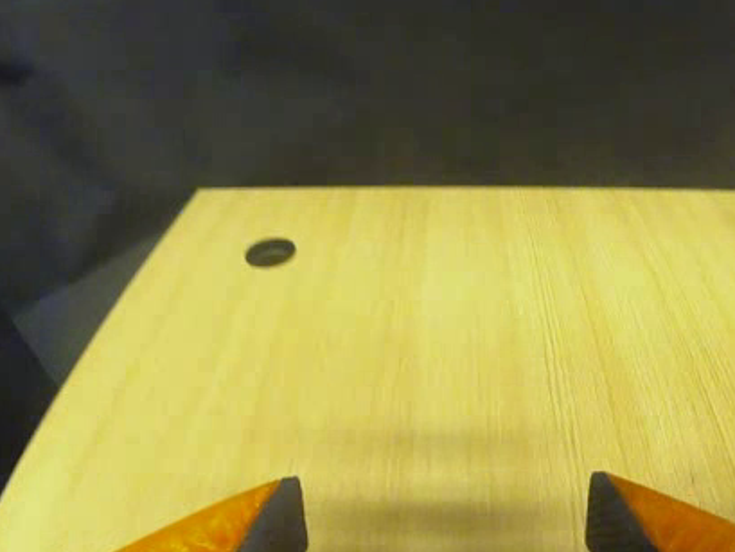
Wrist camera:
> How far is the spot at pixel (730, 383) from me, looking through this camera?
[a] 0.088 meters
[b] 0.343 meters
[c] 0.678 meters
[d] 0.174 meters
b
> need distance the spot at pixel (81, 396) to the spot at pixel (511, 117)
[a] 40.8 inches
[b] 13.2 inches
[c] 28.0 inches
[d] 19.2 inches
d
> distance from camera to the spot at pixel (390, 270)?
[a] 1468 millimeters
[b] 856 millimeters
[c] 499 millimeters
c
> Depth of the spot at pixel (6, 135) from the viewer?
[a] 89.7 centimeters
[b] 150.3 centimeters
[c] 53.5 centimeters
c
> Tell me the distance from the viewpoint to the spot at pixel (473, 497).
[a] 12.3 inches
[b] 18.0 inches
a
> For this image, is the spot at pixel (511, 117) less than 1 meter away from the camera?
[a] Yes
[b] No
a
